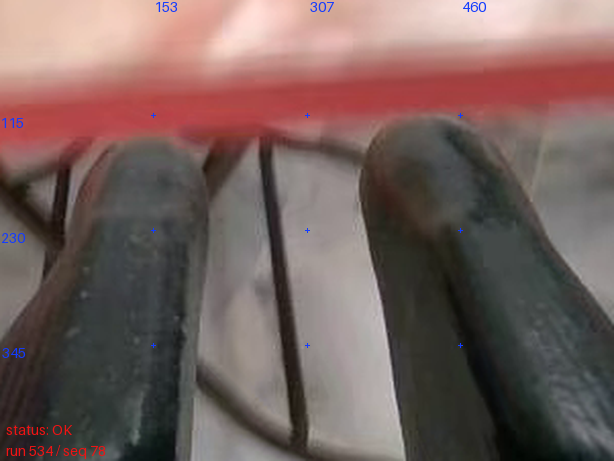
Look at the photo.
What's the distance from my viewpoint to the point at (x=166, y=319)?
About 0.065 meters.
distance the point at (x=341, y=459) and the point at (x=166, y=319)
It comes to 0.897 meters.
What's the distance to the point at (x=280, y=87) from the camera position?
0.172 meters or so.
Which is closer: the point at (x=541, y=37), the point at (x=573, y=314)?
I'd say the point at (x=573, y=314).
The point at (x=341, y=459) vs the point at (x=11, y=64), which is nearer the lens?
Should be the point at (x=11, y=64).
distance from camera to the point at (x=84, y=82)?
Its depth is about 0.168 meters.
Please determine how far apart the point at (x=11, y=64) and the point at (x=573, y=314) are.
That's roughly 0.142 meters.
